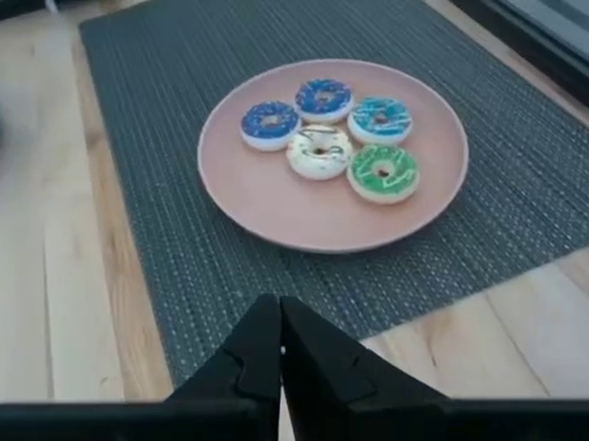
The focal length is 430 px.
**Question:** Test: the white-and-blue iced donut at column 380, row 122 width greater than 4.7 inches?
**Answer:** no

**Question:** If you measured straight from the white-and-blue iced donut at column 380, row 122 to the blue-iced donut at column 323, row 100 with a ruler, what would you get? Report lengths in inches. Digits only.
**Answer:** 2.1

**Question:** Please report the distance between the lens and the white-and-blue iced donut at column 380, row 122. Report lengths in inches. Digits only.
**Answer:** 12.9

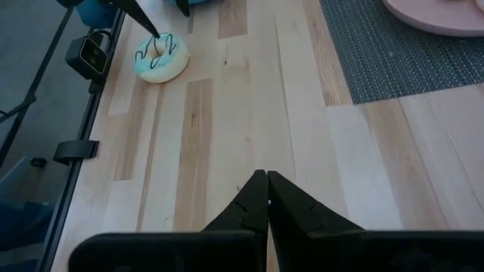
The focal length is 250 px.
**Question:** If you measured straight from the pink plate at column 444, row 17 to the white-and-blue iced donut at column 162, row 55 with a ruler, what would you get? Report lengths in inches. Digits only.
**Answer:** 14.3

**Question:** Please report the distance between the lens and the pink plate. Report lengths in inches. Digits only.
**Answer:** 11.7

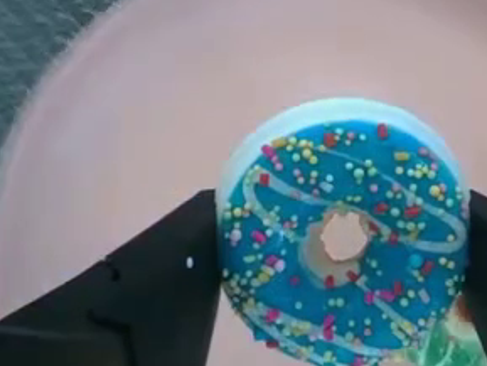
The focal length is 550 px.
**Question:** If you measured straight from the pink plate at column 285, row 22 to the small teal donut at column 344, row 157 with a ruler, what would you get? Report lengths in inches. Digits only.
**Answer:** 3.7

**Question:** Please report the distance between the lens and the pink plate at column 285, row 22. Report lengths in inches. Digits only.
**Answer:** 6.9

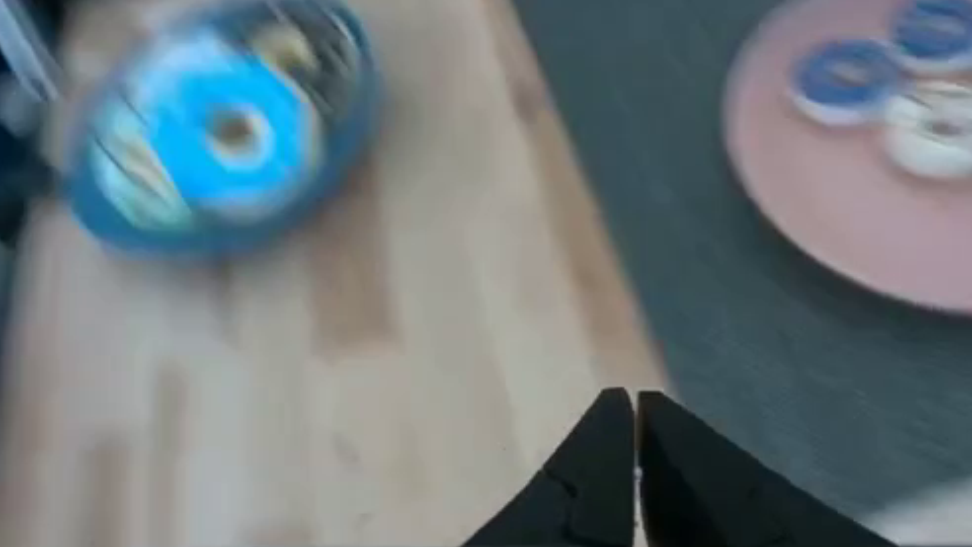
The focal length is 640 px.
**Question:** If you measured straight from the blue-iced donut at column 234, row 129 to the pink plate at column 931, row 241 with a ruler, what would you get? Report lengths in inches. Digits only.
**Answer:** 13.7

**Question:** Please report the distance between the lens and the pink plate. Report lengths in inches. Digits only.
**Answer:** 10.8

